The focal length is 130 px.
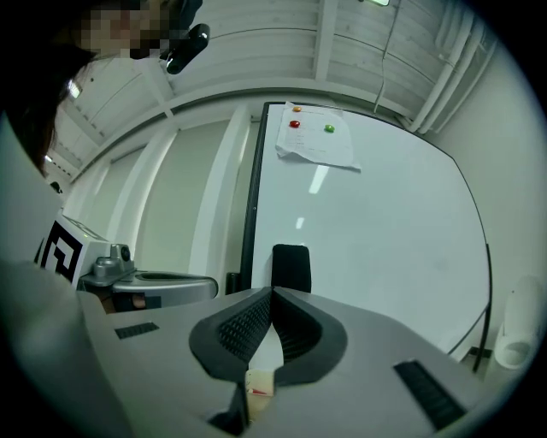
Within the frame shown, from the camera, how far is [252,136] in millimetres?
1057

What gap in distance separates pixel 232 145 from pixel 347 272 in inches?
34.96

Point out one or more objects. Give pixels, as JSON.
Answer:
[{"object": "eraser", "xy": [291, 267]}]

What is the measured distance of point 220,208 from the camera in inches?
24.85

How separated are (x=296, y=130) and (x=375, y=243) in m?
0.338

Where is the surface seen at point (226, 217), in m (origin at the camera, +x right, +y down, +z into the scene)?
(-0.269, -0.004, 0.706)

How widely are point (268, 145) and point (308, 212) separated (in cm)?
19.9

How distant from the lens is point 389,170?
0.268 metres

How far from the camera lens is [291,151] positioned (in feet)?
0.876

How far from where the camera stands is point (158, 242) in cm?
70.3

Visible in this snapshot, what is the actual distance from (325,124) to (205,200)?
0.604 metres

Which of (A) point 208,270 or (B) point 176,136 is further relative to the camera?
(B) point 176,136

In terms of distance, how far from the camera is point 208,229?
546mm

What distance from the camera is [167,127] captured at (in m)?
1.003

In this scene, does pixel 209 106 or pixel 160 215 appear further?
pixel 209 106

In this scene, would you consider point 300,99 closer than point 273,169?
No

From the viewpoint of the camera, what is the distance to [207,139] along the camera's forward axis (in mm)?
1015

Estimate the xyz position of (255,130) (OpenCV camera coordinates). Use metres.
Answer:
(-0.168, -0.844, 1.091)
